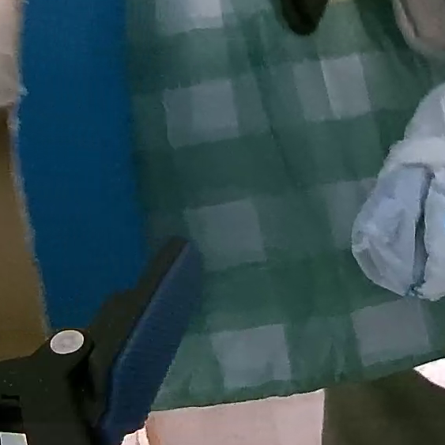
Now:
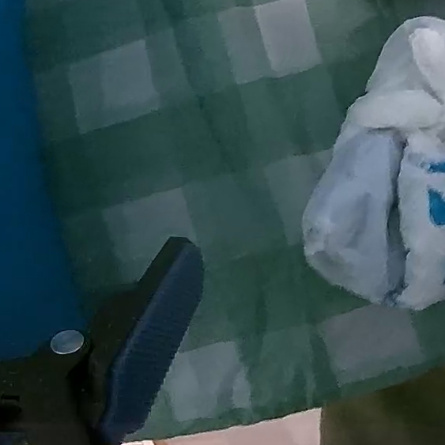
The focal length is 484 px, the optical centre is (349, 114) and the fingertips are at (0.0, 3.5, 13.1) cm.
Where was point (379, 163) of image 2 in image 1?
[412, 189]
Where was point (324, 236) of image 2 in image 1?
[369, 238]
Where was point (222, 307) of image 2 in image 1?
[276, 296]
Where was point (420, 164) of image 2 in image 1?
[442, 192]
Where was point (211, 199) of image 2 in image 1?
[276, 208]
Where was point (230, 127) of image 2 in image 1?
[296, 154]
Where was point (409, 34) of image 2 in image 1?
[439, 95]
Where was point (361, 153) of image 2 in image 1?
[400, 181]
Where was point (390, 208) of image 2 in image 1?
[418, 222]
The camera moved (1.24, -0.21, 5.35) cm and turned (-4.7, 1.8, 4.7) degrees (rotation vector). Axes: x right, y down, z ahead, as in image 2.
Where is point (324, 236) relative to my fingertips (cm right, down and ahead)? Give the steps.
Match in image 1: (369, 238)
Lens distortion: small
With the camera's turn undone = (369, 238) rotated by (4.7, -1.8, -4.7) degrees = (362, 195)
Parallax in y = 195 − 236 = -41 px
Pixels from centre = 195 − 114 = 81 px
Depth = (focal length × move down − pixels from centre × move ahead) ÷ parallax = (484 × (-0.21) − 81 × 5.35) ÷ (-41) = (-101.64 − 433.35) ÷ (-41) = -534.99 ÷ (-41) = 13.0 cm
Right of the camera = (x − centre x) × depth ÷ focal length = (324 − 349) × 13.0 ÷ 484 = -0.7 cm
Down from the camera = (y − centre y) × depth ÷ focal length = (236 − 114) × 13.0 ÷ 484 = 3.3 cm
Offset = (right, down, depth) − fingertips = (-0.7, 3.3, 13.0) − (0.0, 3.5, 13.1) = (-0.7, -0.2, -0.1) cm
Between the fingers? yes
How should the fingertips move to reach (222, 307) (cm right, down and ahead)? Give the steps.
Match in image 1: (276, 296)
Lens distortion: too large to triangulate
Depth by eye ≈ 16.6 cm
Right of the camera ≈ -4.7 cm
Down from the camera ≈ 7.2 cm
Offset = (right, down, depth) − fingertips = (-4.7, 7.2, 16.6) − (0.0, 3.5, 13.1) = (-4.7, 3.7, 3.5) cm
Between the fingers? no
